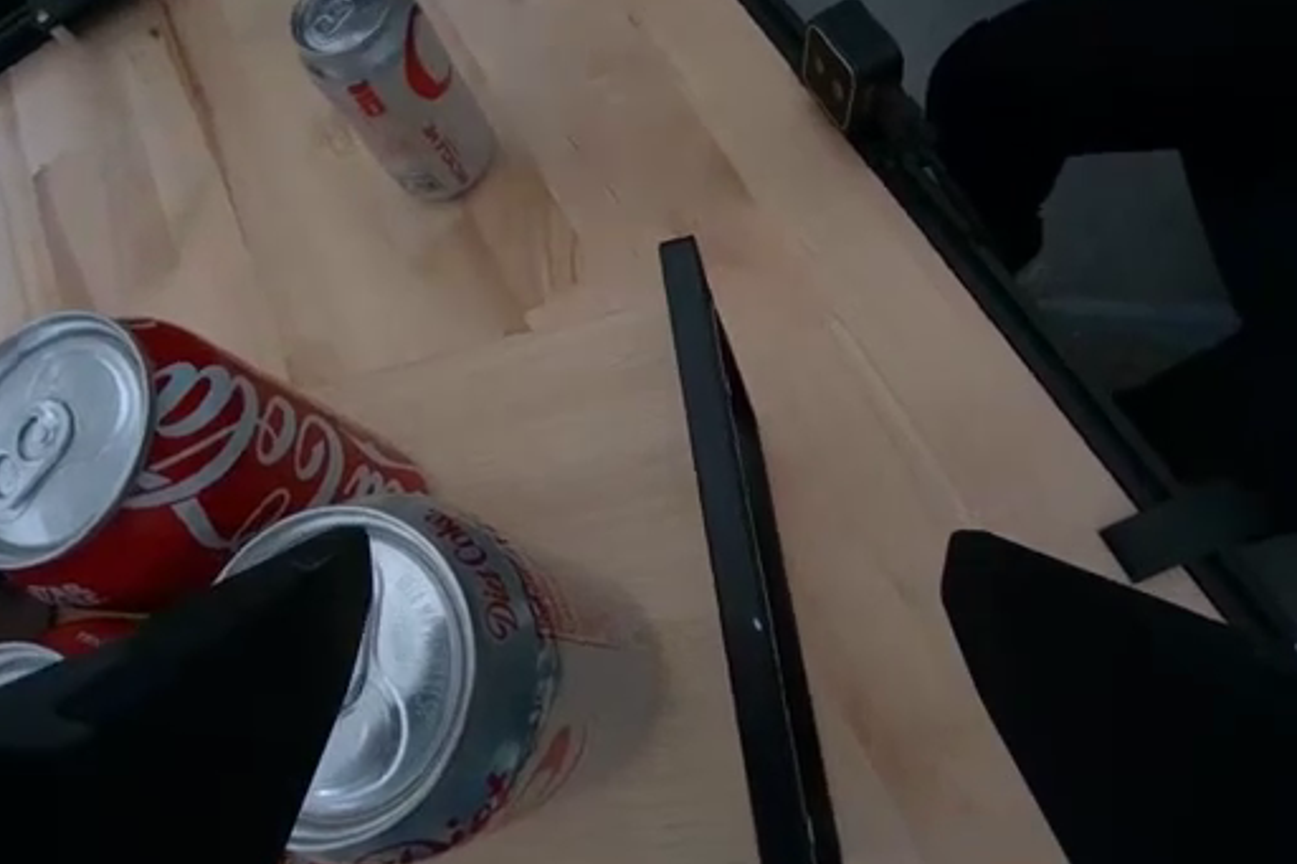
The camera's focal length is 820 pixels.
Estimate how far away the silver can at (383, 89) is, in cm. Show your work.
Actual size ~ 5.9 cm
Opposite edges: (345, 113), (445, 53)
Size in pixels = sqrt((445 - 345)**2 + (113 - 53)**2) = 117 px
Depth = focal length * actual size / size in pixels = 820 * 5.9 / 117 = 41.4 cm
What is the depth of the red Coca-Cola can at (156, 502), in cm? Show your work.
Actual size ~ 5.8 cm
Opposite edges: (98, 608), (237, 357)
Size in pixels = sqrt((237 - 98)**2 + (608 - 357)**2) = 287 px
Depth = focal length * actual size / size in pixels = 820 * 5.8 / 287 = 16.6 cm
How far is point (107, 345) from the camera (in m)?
0.165
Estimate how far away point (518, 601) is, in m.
0.138
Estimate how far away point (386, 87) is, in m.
0.402
